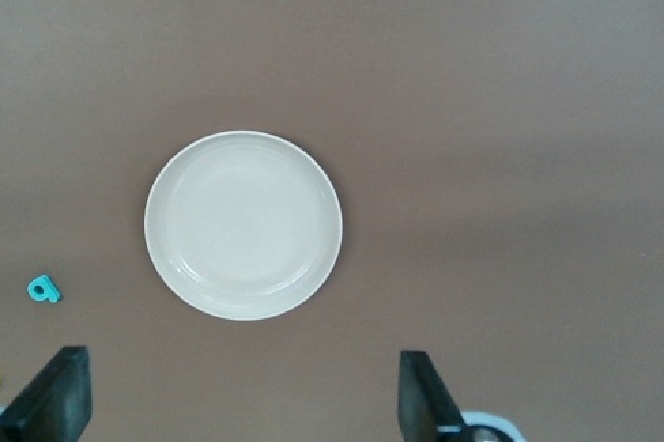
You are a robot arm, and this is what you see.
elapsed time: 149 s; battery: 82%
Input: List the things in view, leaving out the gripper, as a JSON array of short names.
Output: ["white plate", "turquoise letter-shaped piece"]
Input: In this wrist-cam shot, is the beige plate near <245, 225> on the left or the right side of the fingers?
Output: Left, no doubt.
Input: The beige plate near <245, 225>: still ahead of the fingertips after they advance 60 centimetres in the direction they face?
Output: no
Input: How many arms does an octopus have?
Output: Eight arms
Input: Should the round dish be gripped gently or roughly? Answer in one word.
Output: Gently
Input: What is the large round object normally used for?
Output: It is normally used for serving or holding food.
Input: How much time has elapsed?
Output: The elapsed time is 149 seconds.
